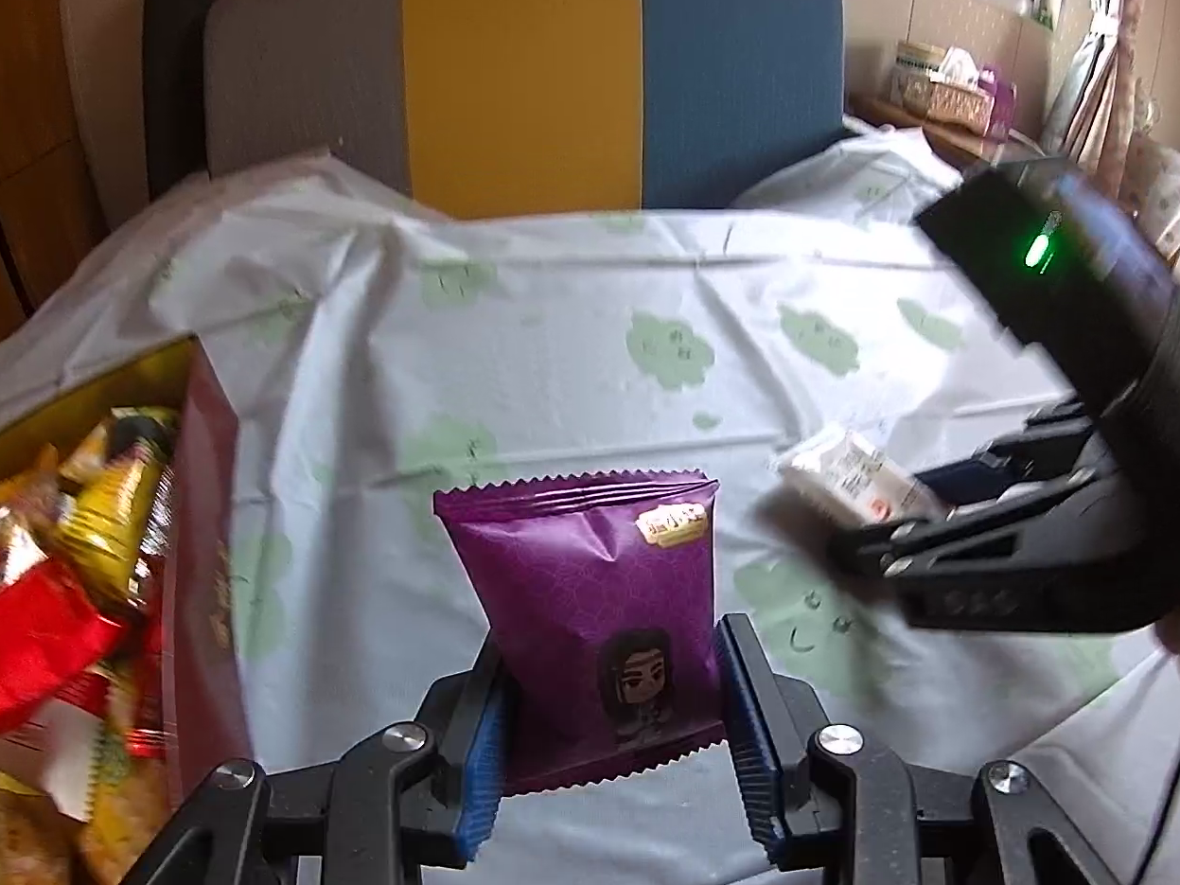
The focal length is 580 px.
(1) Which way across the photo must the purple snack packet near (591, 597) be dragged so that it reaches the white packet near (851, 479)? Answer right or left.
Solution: right
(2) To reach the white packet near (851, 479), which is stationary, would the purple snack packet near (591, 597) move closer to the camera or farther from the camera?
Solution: farther
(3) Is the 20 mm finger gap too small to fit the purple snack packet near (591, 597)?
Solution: yes
